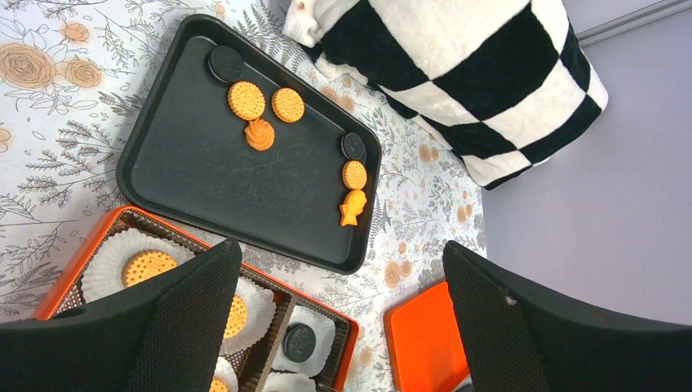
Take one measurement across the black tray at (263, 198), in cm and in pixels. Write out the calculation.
True size ≈ 34.1 cm
Edges: (147, 99), (374, 196)
Apparent size = sqrt((374 - 147)^2 + (196 - 99)^2) = 247 px
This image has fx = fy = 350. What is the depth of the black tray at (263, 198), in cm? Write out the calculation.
Depth = focal length * true size / apparent size = 350 * 34.1 / 247 = 48.3 cm
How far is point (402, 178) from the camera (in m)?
0.665
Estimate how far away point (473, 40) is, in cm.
46.3
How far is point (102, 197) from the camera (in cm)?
33.3
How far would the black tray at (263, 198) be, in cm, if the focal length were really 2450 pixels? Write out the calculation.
Depth = focal length * true size / apparent size = 2450 * 34.1 / 247 = 338.2 cm
